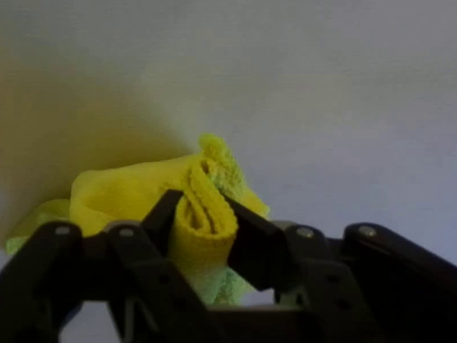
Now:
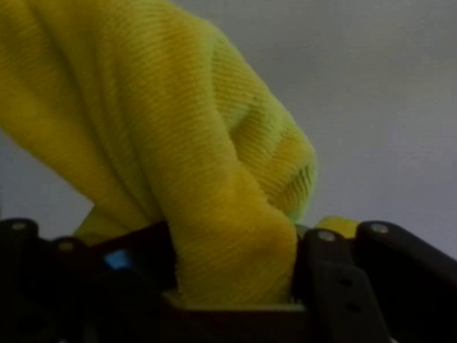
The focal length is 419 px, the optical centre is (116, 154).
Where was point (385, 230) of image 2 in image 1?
on the gripper
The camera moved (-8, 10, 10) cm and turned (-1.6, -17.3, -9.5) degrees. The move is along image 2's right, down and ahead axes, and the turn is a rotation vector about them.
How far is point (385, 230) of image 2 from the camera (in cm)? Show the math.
In image 1: it moves with the camera, so can't triangulate
Estimated depth ≈ 12.5 cm
